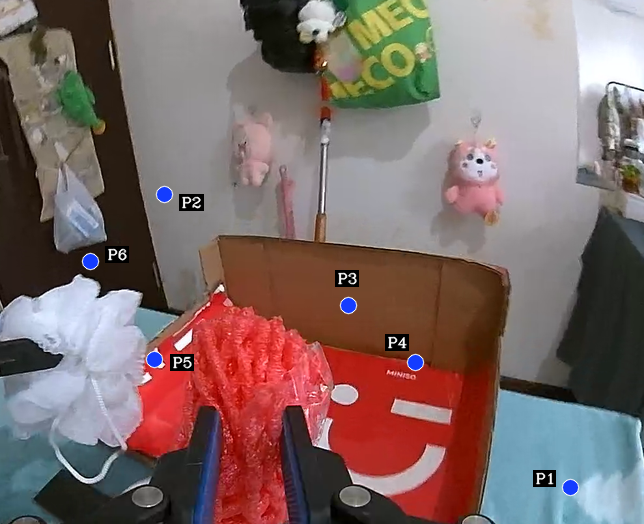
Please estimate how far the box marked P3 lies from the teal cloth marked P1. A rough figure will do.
I get 326 mm.
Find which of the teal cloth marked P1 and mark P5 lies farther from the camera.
Mark P5 is more distant.
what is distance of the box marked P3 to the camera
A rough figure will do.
I'd say 478 mm.
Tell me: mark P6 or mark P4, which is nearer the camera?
Mark P4 is closer to the camera.
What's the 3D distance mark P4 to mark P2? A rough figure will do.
Just about 1535 mm.
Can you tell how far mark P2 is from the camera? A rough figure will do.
That's 1699 mm.
